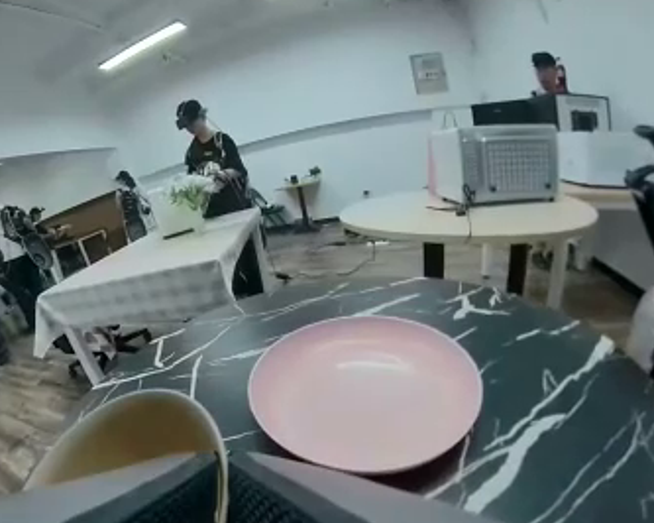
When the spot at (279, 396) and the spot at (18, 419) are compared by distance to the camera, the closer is the spot at (279, 396).
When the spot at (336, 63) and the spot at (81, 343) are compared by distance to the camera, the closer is the spot at (81, 343).
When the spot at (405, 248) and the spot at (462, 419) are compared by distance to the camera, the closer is the spot at (462, 419).
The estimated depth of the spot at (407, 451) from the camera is 24cm.
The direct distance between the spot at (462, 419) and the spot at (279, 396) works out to 19cm.
